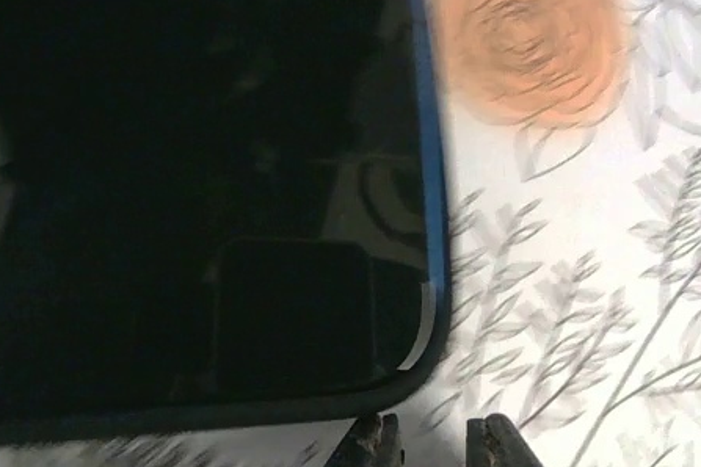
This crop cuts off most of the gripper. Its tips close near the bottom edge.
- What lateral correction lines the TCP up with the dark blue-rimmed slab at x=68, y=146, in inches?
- left: 2.0in
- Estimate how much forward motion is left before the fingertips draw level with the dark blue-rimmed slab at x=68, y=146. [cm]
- 1.8cm
